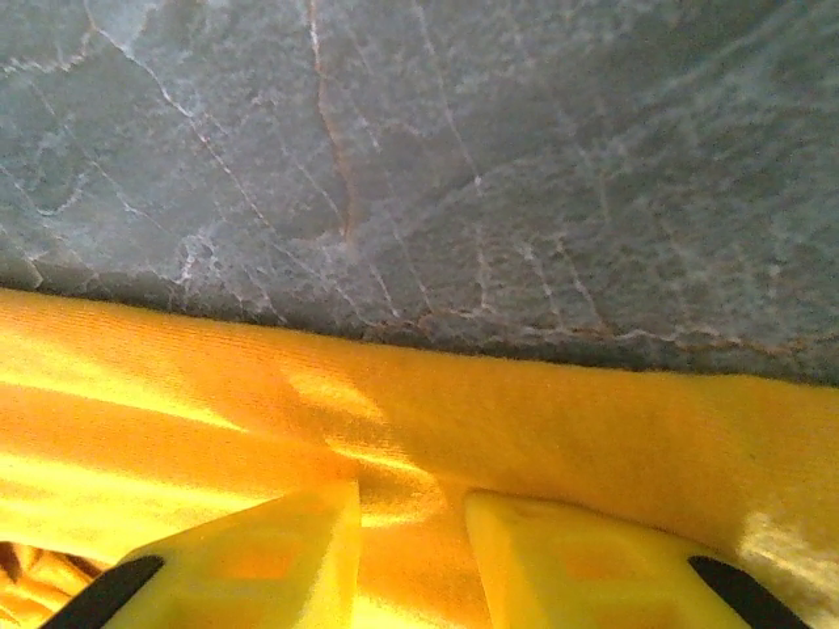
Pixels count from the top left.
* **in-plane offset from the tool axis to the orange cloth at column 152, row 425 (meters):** 0.058 to the left, then 0.003 up
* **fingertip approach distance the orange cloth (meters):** 0.018
